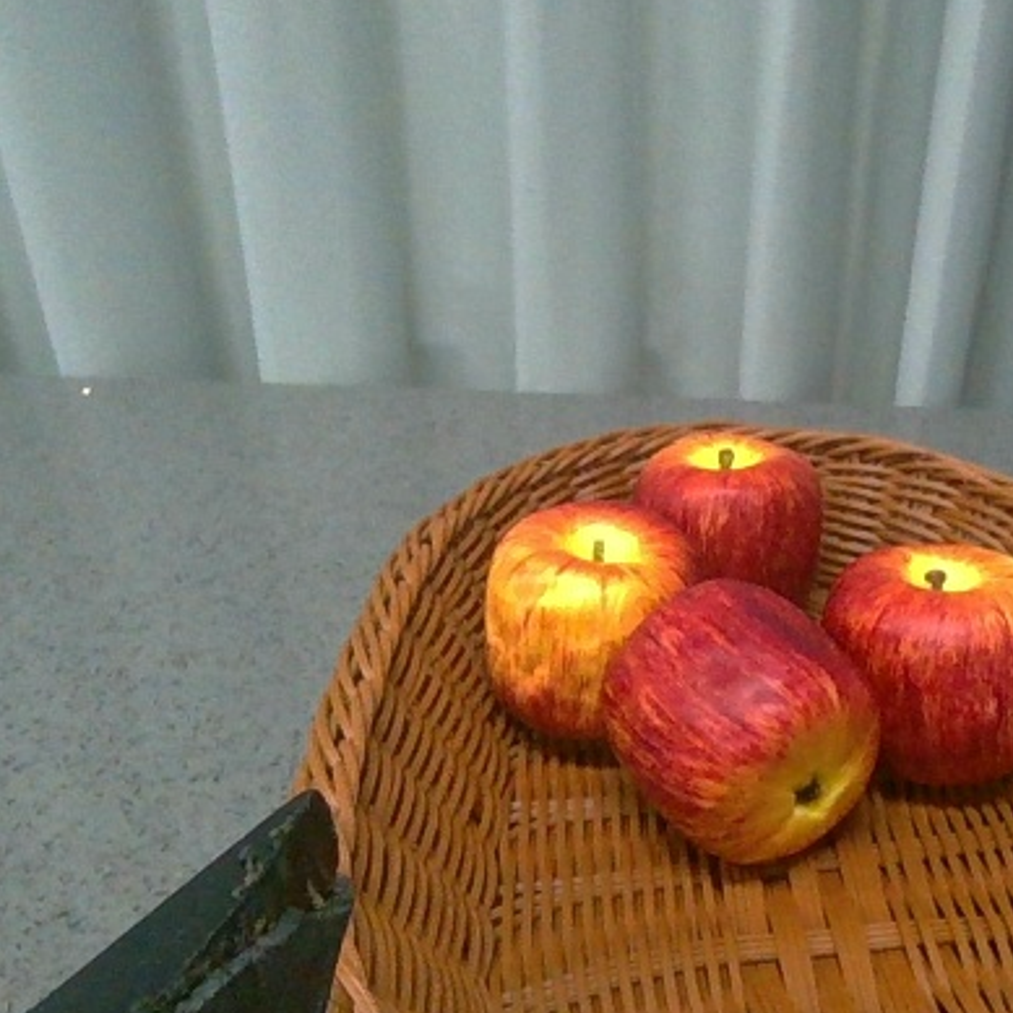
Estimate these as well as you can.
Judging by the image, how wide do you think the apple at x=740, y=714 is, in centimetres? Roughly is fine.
Close to 7 centimetres.
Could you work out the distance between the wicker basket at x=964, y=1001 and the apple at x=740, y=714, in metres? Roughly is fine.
They're about 0.09 metres apart.
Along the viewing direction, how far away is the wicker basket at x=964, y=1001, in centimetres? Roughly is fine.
Somewhere near 25 centimetres.
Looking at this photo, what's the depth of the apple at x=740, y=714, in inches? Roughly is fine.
Approximately 10 inches.
